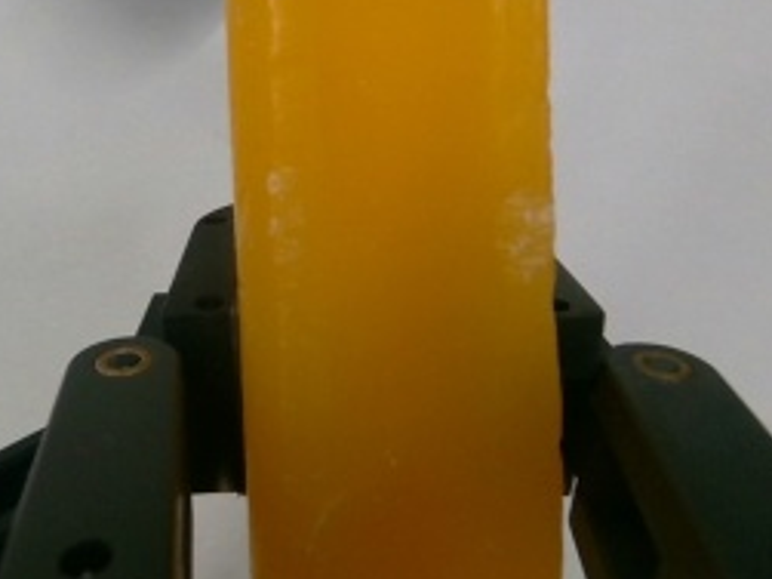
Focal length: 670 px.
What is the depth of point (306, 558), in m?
0.074
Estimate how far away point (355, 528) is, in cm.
7.3
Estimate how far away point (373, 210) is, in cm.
7.2
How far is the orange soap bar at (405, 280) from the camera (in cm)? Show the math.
Actual span ≈ 3.4 cm
Opposite edges: (242, 286), (553, 276)
Apparent span = √((553 - 242)² + (286 - 276)²) = 311 px
Distance from the camera = focal length · actual span / apparent span = 670 · 3.4 / 311 = 7.3 cm
